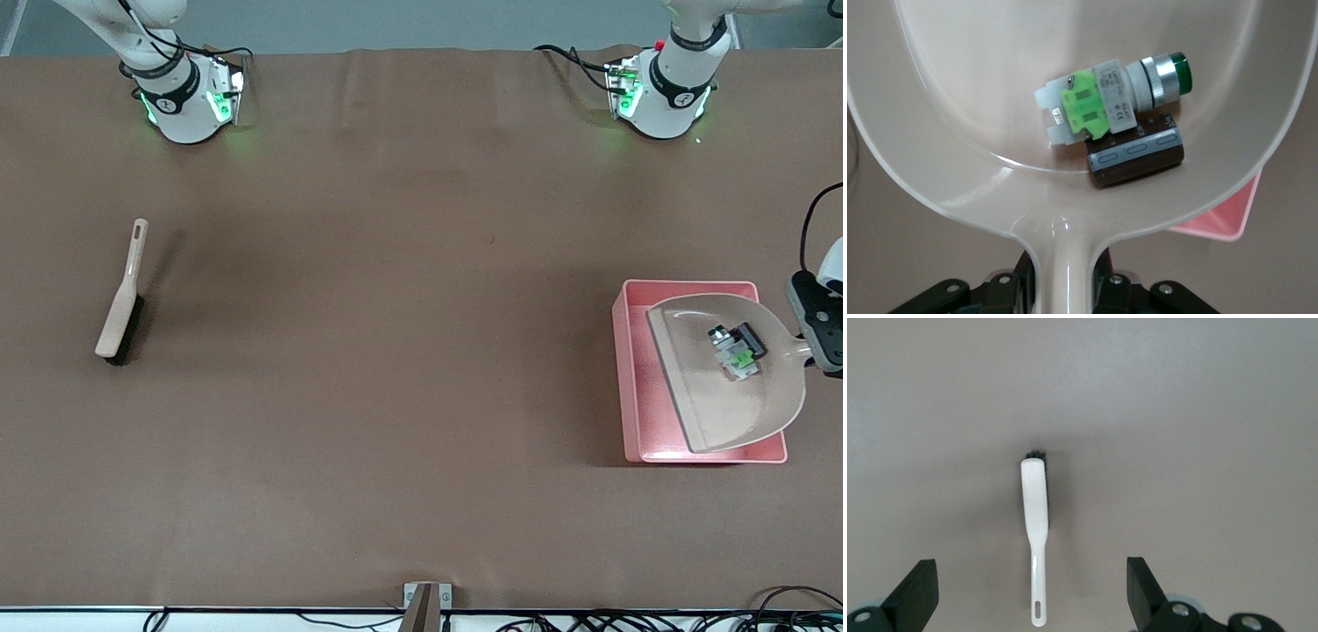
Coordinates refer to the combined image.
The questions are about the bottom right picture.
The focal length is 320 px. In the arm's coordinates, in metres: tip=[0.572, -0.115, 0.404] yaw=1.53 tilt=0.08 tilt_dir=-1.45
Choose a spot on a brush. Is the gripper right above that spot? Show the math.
Brush: pixel (1034, 521)
Spot straight below the gripper: (1064, 450)
Gap right in the picture ≈ -0.048 m
Gap up in the picture ≈ -0.111 m
Picture right, in the arm's axes = (cos(yaw), sin(yaw)) = (cos(1.53), sin(1.53)) = (0.041, 0.999)
Picture up, in the arm's axes = (-sin(yaw), cos(yaw)) = (-0.999, 0.041)
Move = gap right · picture right + gap up · picture up = -0.048 · (0.041, 0.999) + (-0.111) · (-0.999, 0.041) = (0.109, -0.053) m
Target = tip + move = (0.572, -0.115) + (0.109, -0.053) = (0.681, -0.168) m
Distance to move = √(0.109² + (-0.053)²) = 0.121 m
Lined up (within 0.02 m)? 0.121 ≥ 0.02, so no
